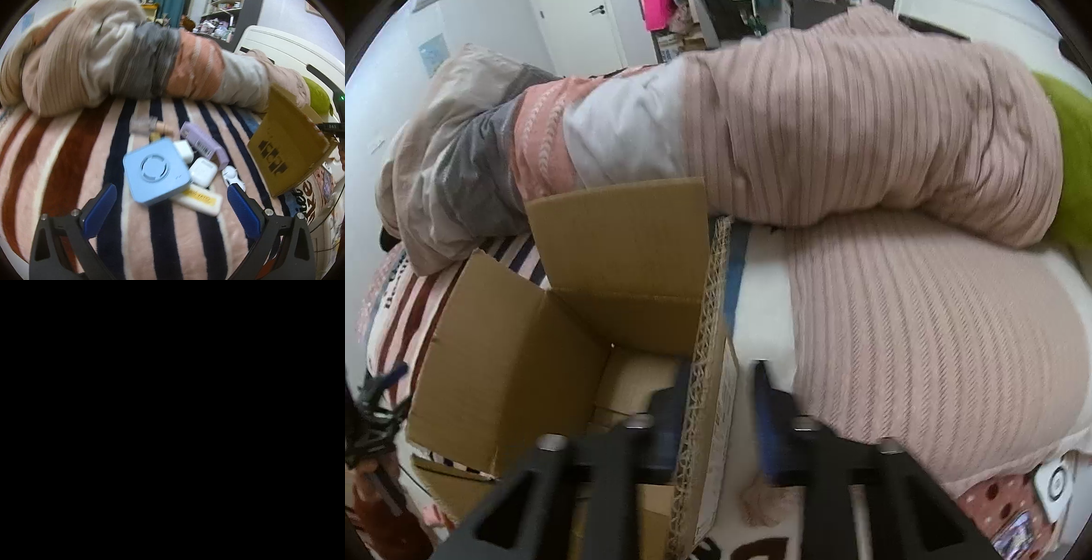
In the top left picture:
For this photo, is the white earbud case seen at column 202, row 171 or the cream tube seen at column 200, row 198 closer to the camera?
The cream tube.
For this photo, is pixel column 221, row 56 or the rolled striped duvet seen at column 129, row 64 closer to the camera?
The rolled striped duvet seen at column 129, row 64.
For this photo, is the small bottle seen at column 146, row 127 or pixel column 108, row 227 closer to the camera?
Pixel column 108, row 227.
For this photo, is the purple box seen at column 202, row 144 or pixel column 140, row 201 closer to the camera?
Pixel column 140, row 201.
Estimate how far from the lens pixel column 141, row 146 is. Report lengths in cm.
24.3 cm.
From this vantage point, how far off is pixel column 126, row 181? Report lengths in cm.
19.0 cm.
